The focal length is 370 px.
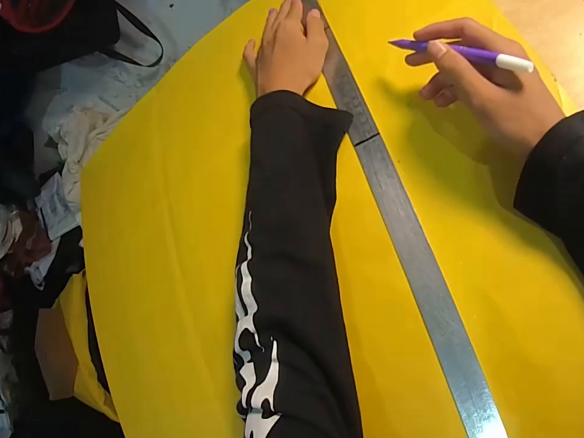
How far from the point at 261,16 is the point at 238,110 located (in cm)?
13.1

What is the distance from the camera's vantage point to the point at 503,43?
19.6cm

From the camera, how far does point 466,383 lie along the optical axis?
9.04 inches

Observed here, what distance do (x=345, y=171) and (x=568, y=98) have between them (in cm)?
19.9

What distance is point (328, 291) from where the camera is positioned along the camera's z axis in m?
0.272

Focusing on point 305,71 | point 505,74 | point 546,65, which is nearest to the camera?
point 505,74

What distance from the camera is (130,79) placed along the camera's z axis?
1.230 m

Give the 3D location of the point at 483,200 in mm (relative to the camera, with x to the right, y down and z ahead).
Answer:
(140, -14, 245)

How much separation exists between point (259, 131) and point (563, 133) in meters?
0.247

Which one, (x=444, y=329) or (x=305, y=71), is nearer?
(x=444, y=329)

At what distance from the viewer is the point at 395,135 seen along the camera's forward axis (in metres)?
0.293

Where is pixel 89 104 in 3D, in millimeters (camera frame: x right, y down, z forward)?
(-788, -423, 1194)

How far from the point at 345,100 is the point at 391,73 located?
49 millimetres

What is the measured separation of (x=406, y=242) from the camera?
0.892ft

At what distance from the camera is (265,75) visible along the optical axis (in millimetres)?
333

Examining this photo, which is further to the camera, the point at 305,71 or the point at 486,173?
the point at 305,71

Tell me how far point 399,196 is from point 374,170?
3.1 centimetres

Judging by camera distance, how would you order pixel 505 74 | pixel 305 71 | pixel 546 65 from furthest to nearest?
pixel 305 71 → pixel 546 65 → pixel 505 74

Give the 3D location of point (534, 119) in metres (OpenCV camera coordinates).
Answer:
(0.143, -0.063, 0.182)

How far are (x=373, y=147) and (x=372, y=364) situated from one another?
0.179 meters

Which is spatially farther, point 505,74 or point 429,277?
point 429,277

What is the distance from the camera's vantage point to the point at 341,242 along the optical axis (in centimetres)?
30.5

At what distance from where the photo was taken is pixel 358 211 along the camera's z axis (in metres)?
0.302
